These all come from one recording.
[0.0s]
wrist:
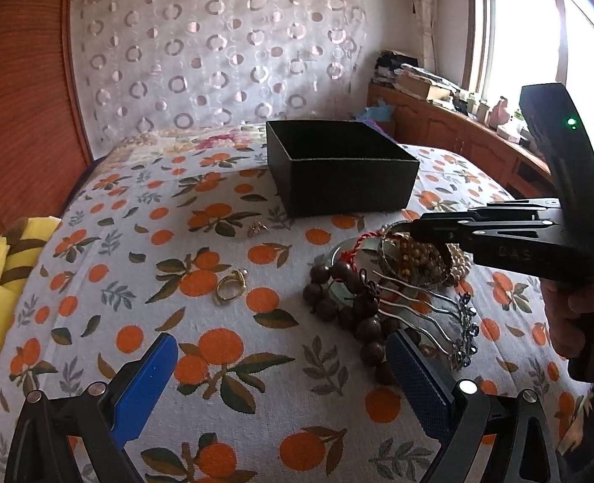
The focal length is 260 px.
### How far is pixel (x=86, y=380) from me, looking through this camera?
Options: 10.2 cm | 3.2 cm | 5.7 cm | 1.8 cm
10.2 cm

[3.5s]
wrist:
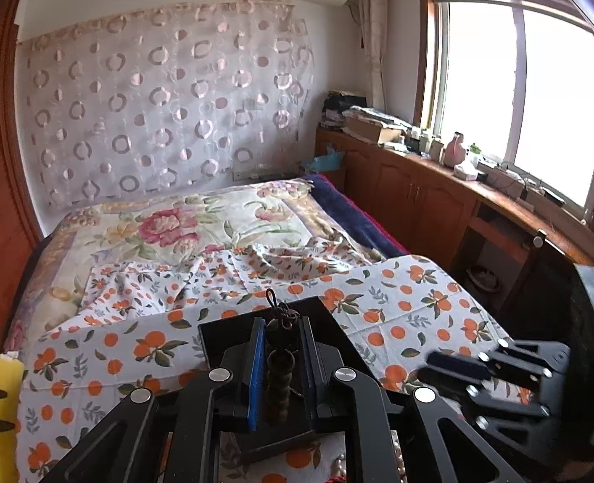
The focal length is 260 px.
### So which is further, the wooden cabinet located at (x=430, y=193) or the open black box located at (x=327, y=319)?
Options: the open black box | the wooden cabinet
the wooden cabinet

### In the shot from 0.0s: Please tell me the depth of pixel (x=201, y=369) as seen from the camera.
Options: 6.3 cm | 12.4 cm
12.4 cm

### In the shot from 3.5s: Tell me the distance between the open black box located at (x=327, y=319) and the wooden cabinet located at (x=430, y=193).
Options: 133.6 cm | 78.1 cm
133.6 cm

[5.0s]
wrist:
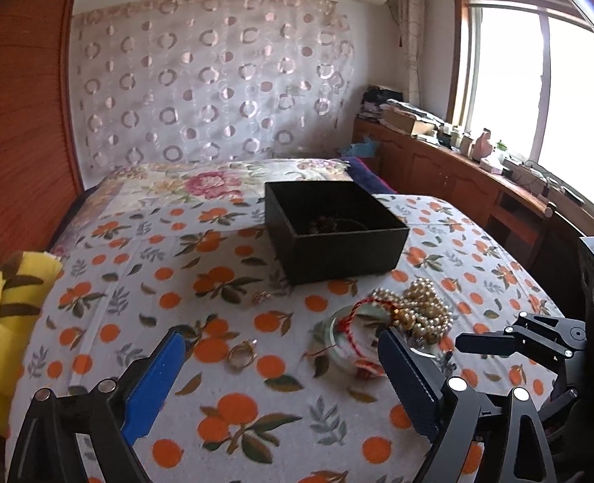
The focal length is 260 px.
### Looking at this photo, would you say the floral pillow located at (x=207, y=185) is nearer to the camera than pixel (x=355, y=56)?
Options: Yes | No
Yes

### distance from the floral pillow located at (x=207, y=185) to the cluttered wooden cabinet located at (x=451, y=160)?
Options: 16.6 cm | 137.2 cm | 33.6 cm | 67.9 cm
137.2 cm

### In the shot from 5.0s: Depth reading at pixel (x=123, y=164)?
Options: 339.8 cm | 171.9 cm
171.9 cm

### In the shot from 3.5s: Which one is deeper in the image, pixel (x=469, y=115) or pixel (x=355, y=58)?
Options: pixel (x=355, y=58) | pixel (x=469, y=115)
pixel (x=355, y=58)

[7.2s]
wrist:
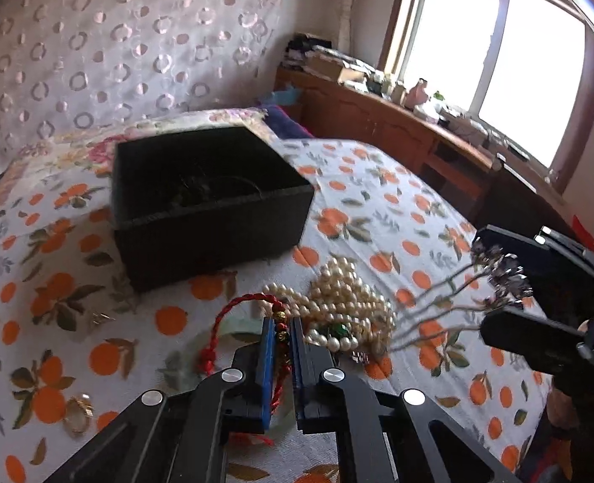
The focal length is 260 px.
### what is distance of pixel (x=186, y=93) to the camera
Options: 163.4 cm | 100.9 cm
163.4 cm

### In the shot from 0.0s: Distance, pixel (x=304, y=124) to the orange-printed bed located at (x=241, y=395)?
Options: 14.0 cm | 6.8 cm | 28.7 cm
28.7 cm

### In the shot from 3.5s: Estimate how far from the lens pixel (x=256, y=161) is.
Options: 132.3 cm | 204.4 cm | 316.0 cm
204.4 cm

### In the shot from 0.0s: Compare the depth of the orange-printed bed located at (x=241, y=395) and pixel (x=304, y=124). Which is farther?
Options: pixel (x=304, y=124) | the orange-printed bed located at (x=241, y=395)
pixel (x=304, y=124)

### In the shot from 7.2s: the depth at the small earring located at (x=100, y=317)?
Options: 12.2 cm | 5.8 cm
12.2 cm

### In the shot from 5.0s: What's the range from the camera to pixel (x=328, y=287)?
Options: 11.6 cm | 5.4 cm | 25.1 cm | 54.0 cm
25.1 cm

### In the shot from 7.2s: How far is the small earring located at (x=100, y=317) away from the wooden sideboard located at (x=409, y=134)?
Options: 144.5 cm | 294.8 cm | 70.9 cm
144.5 cm

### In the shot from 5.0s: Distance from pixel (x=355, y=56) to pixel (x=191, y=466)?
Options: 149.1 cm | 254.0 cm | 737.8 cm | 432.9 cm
254.0 cm

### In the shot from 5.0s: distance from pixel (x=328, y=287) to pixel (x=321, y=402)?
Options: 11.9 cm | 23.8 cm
11.9 cm

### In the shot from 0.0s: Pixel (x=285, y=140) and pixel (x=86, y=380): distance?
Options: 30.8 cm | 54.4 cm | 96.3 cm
30.8 cm

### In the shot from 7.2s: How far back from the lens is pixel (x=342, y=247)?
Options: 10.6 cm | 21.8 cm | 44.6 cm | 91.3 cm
21.8 cm

